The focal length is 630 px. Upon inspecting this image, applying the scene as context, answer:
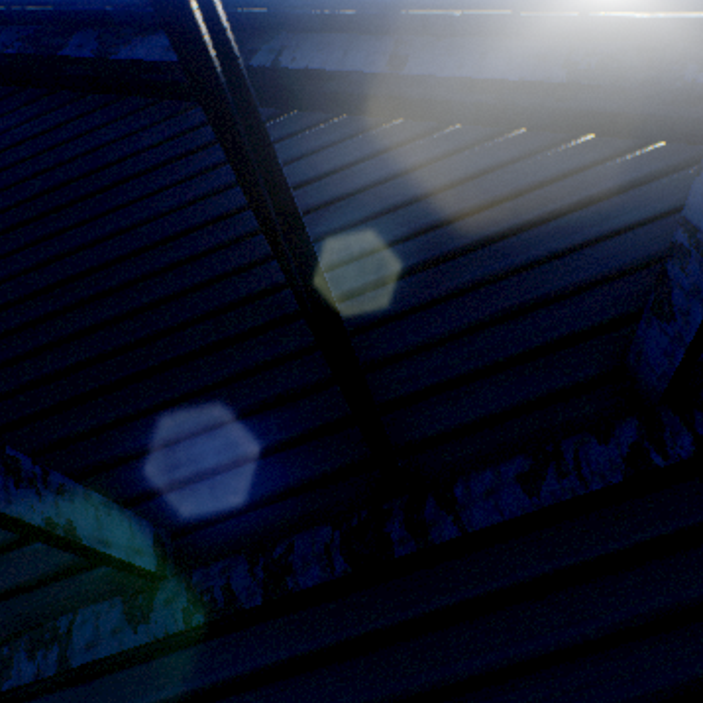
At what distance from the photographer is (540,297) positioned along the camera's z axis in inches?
87.3

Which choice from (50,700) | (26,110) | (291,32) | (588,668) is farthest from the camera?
(26,110)

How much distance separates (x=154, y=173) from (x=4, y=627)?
2014mm

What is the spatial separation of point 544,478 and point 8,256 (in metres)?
2.54

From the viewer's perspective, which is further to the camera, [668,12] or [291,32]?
[291,32]

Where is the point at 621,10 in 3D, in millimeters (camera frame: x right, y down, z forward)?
(841, -1079, 2085)

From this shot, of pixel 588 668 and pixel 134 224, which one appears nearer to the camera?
pixel 588 668

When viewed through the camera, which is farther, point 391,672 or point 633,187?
point 633,187

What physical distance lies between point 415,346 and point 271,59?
50.8 inches

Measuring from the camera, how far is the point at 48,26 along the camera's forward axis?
299 centimetres

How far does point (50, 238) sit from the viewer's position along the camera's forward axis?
2.86m

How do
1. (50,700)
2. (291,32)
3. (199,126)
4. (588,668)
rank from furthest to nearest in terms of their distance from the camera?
(199,126) > (291,32) > (50,700) > (588,668)

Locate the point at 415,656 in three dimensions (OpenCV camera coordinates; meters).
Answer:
(0.17, 0.84, 1.76)

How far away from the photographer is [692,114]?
2065 millimetres

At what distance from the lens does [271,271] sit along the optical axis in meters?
2.50

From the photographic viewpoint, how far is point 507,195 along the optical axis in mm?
2453

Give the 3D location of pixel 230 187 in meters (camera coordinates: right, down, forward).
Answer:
(-0.55, -0.74, 2.77)

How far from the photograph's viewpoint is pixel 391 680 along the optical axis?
68.5 inches

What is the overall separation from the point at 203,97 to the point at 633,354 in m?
1.63

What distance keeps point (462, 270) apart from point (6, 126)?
2.74m

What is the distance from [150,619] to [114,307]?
1.29 meters

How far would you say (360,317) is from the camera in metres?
2.32

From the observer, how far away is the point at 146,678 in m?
1.85
